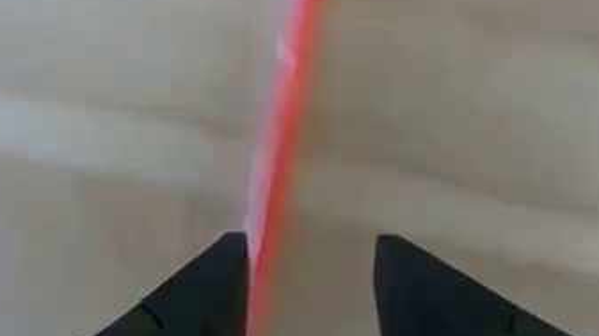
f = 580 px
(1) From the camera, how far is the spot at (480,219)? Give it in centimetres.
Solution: ~12.2 centimetres
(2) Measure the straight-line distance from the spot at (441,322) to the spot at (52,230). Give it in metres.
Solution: ~0.088 metres
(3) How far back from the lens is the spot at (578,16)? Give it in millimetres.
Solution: ~116 millimetres
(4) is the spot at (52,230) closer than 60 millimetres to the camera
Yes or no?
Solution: No
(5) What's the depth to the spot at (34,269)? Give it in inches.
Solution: ~5.0 inches
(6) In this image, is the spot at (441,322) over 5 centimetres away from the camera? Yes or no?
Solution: Yes
